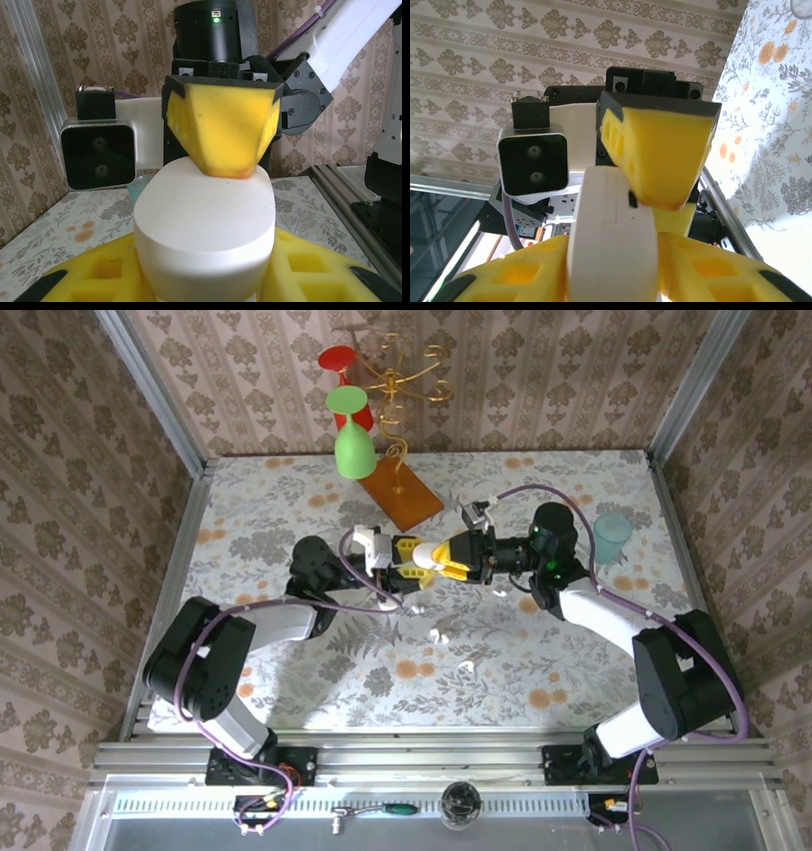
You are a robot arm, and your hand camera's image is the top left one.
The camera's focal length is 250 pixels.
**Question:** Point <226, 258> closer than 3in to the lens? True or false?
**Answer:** true

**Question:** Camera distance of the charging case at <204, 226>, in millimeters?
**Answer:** around 58mm

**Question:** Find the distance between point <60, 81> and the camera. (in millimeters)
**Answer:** around 694mm

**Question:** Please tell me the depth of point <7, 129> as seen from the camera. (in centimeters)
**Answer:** around 57.6cm

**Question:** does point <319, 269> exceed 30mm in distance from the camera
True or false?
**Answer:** true

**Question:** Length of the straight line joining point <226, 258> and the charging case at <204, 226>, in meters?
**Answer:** around 0.009m

